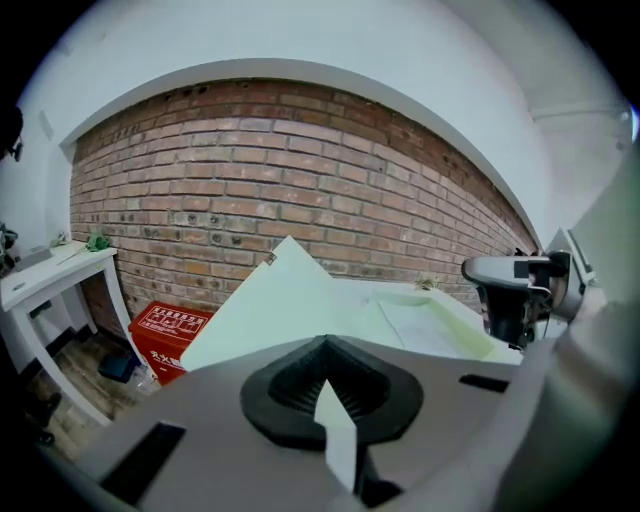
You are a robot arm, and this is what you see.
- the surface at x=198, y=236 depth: 45.1 cm.
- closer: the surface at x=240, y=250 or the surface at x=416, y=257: The surface at x=240, y=250.
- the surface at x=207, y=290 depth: 50.6 cm.
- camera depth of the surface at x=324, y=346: 9.7 cm.
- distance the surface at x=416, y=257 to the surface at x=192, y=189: 94.5 cm.
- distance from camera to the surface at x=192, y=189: 40.4 cm.
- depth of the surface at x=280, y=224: 49.7 cm.
